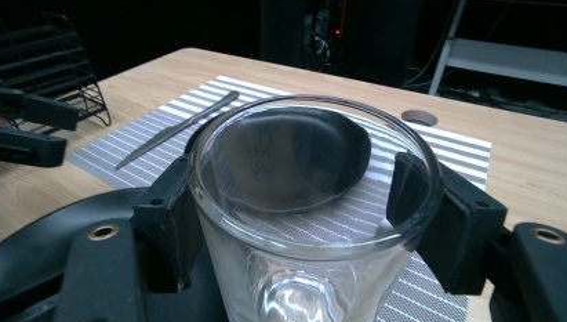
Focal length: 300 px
What depth does the camera see the point at (224, 93) at? (in cm) Leave out the unit.
51.0
Is the distance from the camera to the point at (300, 213) smaller than the distance from the camera to the point at (444, 94)? Write 1 for yes and 0 for no.
1
Measure the straight-line distance from the point at (420, 278) to the point at (272, 199). (in cm) Leave out the unit.
17.3
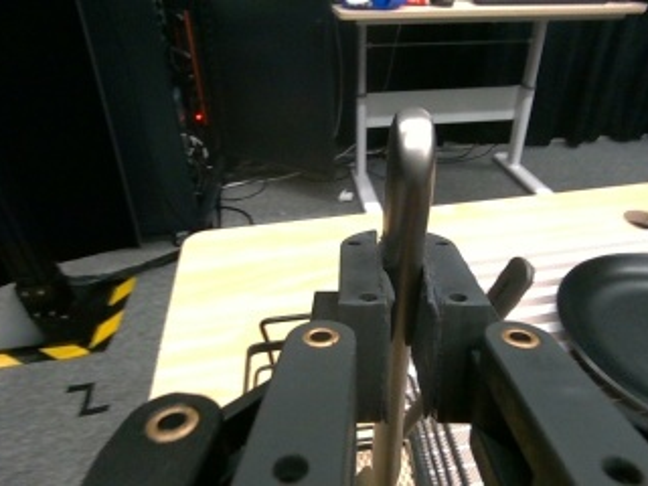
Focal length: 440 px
What depth does the camera see the point at (578, 185) at? (in cm) Leave out the unit.
184.7
Is the distance from the camera to the point at (304, 110) smaller than the distance from the camera to the point at (600, 120)? Write 1 for yes and 0 for no.
1
Measure the straight-line distance from the point at (600, 120) to the point at (304, 110). (in cm) Leave out the unit.
157.4
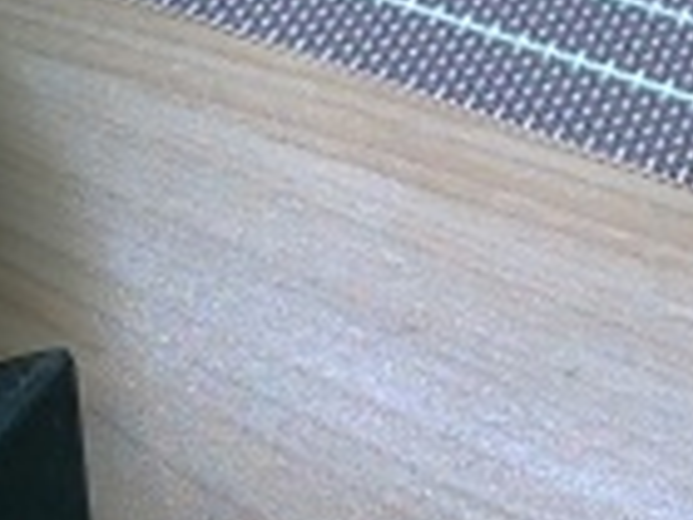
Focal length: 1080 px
What depth does the camera see the point at (136, 156) at? (in cm) Leave out the unit.
13.0
Measure the straight-line distance from the point at (264, 180) to the point at (170, 289). (in cm) Leave out the unit.
1.8
